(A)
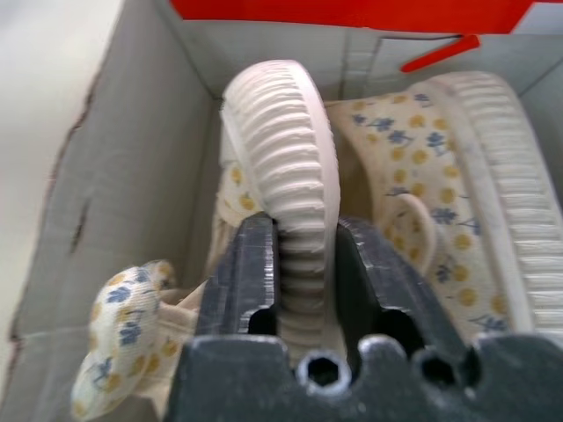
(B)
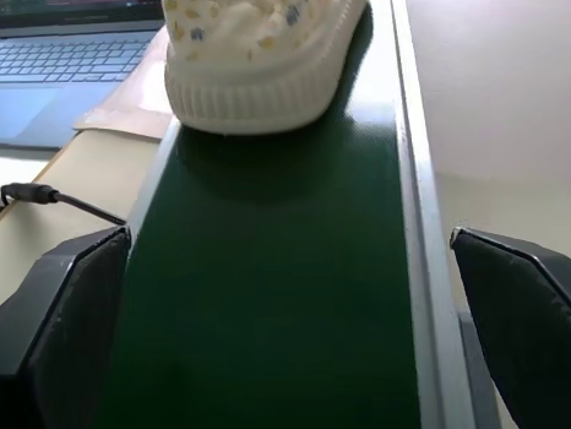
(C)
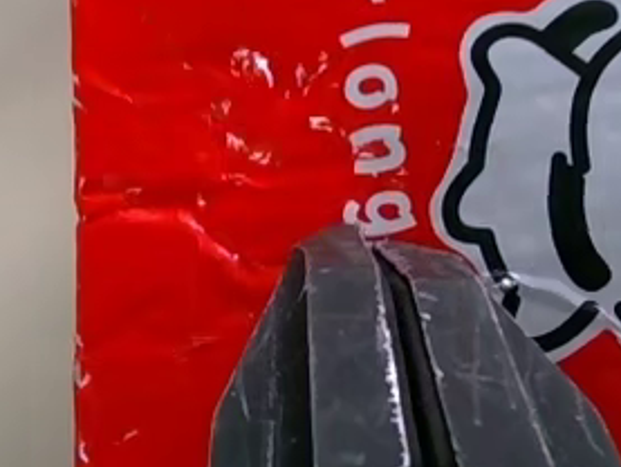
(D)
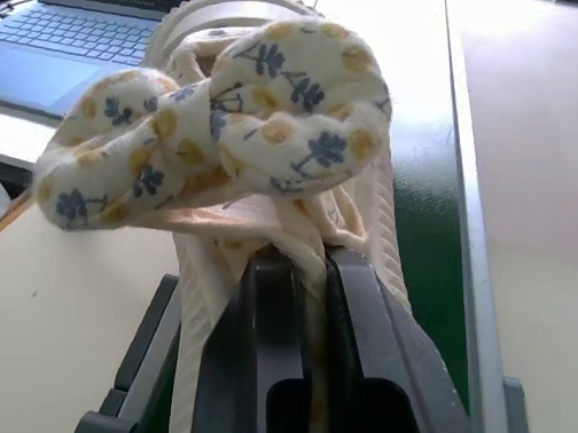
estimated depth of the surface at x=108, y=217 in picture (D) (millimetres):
66
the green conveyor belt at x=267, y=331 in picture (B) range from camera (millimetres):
111
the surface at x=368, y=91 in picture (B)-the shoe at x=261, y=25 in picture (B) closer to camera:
shoe at x=261, y=25 in picture (B)
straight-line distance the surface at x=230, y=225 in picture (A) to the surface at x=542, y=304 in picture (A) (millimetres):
94
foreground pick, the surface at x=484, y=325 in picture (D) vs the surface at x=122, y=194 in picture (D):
surface at x=122, y=194 in picture (D)
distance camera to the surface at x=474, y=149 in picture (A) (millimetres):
115
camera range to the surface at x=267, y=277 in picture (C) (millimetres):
119
